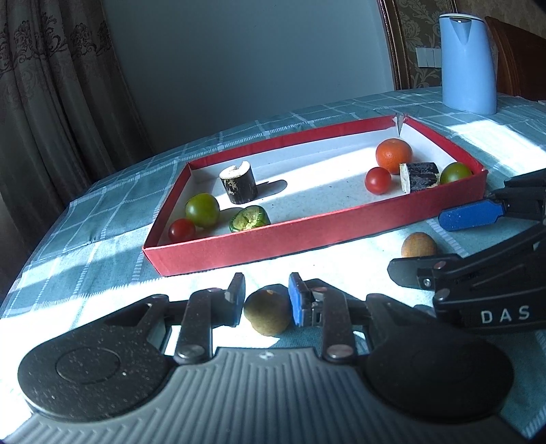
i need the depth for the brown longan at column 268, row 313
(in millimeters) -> about 129 mm
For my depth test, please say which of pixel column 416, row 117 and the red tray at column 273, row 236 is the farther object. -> pixel column 416, row 117
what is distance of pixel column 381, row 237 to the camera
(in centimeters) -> about 18.8 cm
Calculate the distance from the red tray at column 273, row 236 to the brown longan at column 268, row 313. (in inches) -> about 2.6 in
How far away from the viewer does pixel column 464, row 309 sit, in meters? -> about 0.070 m
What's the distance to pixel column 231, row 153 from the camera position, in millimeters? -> about 340 mm
